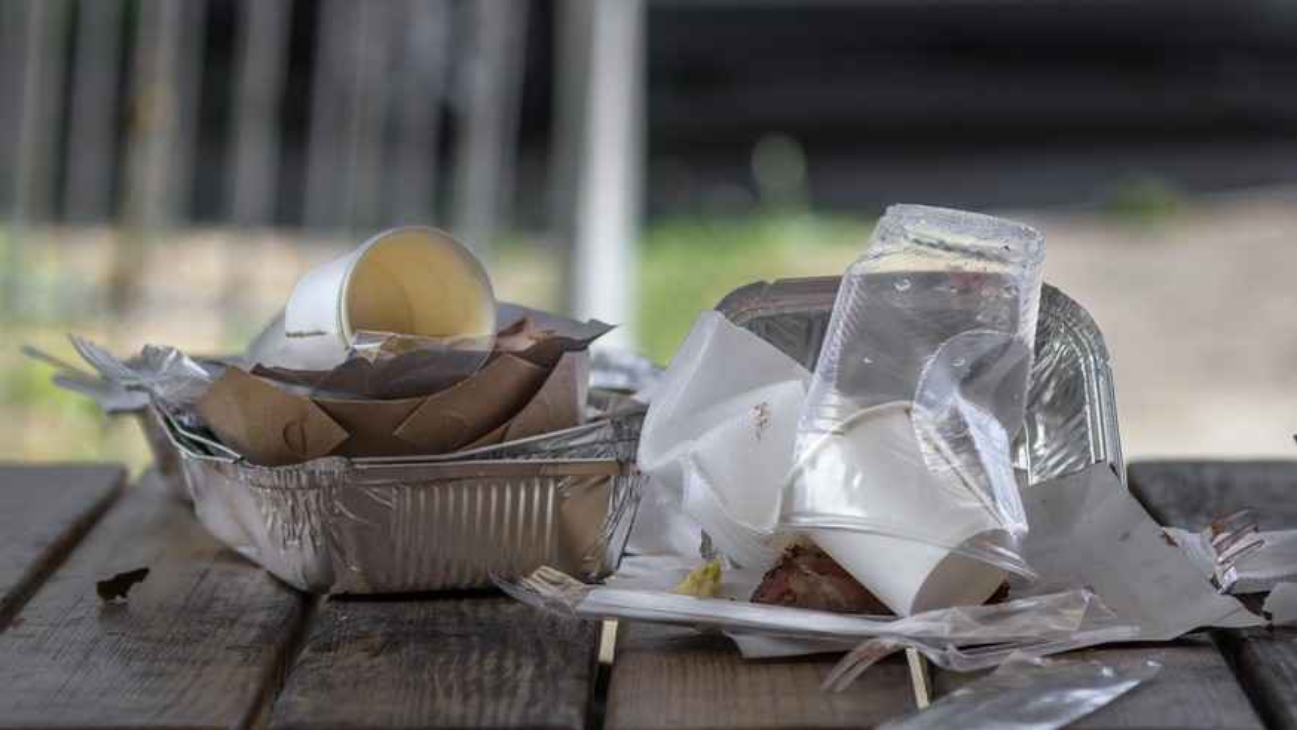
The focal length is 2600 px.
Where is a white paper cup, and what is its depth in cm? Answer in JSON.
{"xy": [388, 298], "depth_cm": 119.0}
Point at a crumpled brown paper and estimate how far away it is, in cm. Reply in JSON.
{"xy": [397, 421], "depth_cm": 108.6}
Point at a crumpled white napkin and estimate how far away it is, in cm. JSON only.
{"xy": [722, 439], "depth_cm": 103.8}
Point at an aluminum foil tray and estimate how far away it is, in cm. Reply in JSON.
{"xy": [416, 507], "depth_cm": 108.4}
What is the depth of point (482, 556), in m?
1.096
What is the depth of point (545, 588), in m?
1.066
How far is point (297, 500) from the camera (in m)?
1.081
